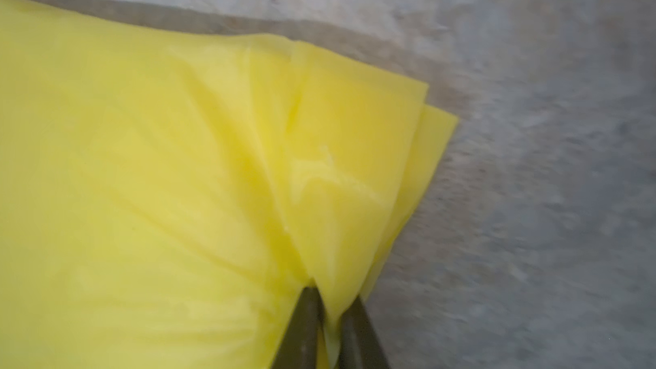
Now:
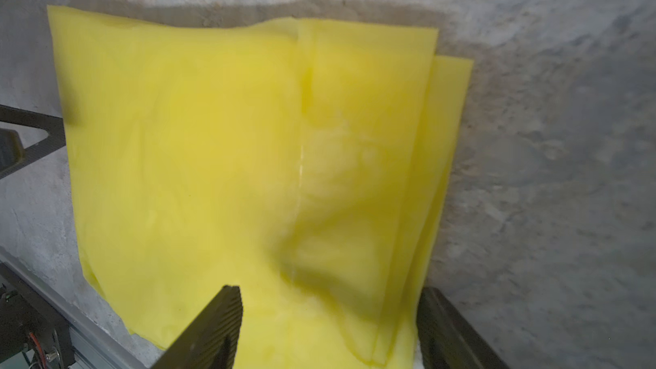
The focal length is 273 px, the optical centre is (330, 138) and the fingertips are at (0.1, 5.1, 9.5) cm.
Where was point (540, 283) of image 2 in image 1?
[551, 339]
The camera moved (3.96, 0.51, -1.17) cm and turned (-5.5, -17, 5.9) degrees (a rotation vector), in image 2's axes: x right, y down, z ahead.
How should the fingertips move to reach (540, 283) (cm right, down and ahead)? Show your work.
Match in image 1: (551, 339)
Lens distortion: small
With the camera's turn undone = (551, 339) rotated by (5.5, 17, -5.9) degrees = (735, 333)
Shift in x = 735 - 540 = 195 px
Pixels from centre = 735 - 330 = 405 px
Depth = (focal length · move right - pixels from centre · move ahead) / shift = (273 · 3.96 - 405 · (-1.17)) / 195 = (1081.08 - (-473.85)) / 195 = 1554.93 / 195 = 8.0 cm
Right of the camera ≈ 6.2 cm
Down from the camera ≈ 4.0 cm
Offset = (right, down, depth) - fingertips = (6.2, 4.0, 8.0) - (0.1, 5.1, 9.5) = (6.1, -1.1, -1.5) cm
Between the fingers? no
